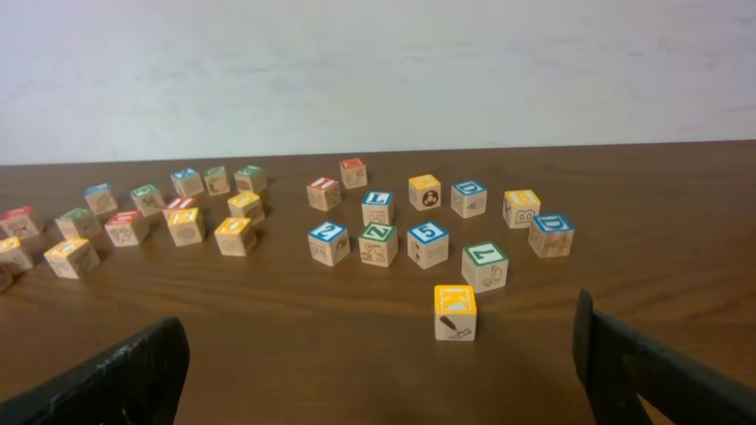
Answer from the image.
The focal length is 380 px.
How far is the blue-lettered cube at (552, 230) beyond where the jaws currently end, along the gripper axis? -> Estimated 24.7 cm.
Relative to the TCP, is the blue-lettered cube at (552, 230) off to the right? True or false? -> True.
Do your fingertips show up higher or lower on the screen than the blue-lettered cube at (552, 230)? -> In the shot, the fingertips appear lower than the blue-lettered cube at (552, 230).
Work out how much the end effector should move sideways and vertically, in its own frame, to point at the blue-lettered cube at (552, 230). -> It's 16.5 cm to the right and 9.5 cm down.
